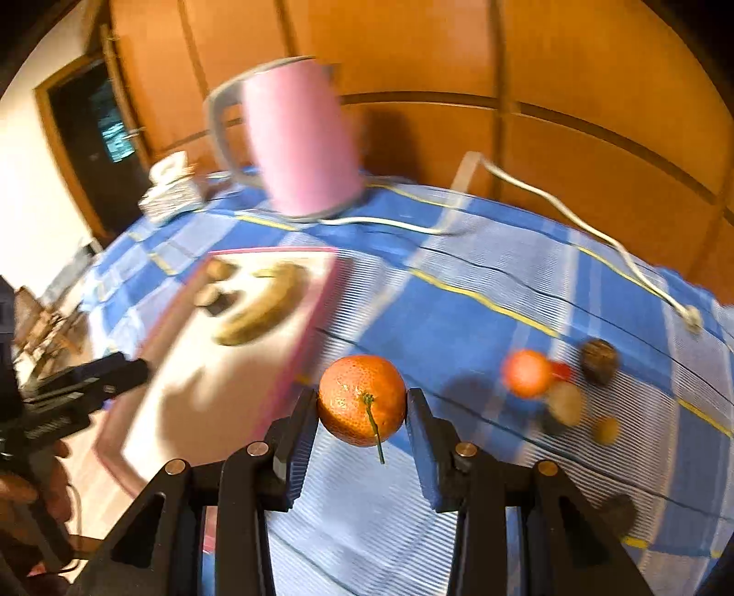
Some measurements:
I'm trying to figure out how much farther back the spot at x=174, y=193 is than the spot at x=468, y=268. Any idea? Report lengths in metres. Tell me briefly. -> Depth-wise, the spot at x=174, y=193 exceeds the spot at x=468, y=268 by 0.233 m.
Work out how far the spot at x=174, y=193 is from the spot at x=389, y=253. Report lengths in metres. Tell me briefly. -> From the spot at x=174, y=193 to the spot at x=389, y=253 it is 0.572 m.
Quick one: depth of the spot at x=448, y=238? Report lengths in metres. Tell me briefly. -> From where the picture was taken, the spot at x=448, y=238 is about 0.322 m away.
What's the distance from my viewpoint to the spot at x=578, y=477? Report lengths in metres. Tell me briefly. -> The range from the camera to the spot at x=578, y=477 is 0.140 m.
